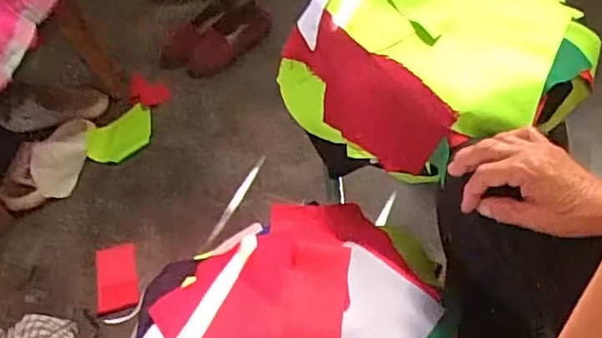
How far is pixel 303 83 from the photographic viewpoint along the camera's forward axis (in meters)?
0.760

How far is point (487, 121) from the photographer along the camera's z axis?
607 millimetres

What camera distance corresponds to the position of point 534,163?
47.2 cm

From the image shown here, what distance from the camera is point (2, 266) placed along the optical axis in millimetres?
1244

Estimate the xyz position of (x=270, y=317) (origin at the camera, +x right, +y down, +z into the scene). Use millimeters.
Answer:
(-28, 144, 603)

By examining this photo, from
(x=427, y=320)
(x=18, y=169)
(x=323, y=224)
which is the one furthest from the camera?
(x=18, y=169)

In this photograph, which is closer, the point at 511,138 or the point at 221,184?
the point at 511,138

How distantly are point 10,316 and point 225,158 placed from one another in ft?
1.613

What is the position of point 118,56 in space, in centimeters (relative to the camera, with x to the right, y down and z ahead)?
(-43.7, -27.6, 154.9)

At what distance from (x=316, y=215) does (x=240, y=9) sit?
1.198 m

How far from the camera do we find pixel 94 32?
1456 mm

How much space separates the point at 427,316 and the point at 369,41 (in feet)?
1.064

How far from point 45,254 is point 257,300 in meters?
0.815

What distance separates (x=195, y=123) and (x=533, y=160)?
100.8 cm

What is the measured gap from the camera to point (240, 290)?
2.052 ft

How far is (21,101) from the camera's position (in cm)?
152.4

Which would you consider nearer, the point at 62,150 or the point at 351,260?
the point at 351,260

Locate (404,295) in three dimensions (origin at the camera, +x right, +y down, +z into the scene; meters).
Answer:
(0.107, 0.131, 0.620)

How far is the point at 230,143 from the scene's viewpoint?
1.356 m

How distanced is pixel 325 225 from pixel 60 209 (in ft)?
2.792

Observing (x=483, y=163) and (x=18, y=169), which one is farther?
(x=18, y=169)

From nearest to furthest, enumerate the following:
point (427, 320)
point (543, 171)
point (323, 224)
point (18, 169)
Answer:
point (543, 171) < point (427, 320) < point (323, 224) < point (18, 169)

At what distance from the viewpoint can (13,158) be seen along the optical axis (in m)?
1.320
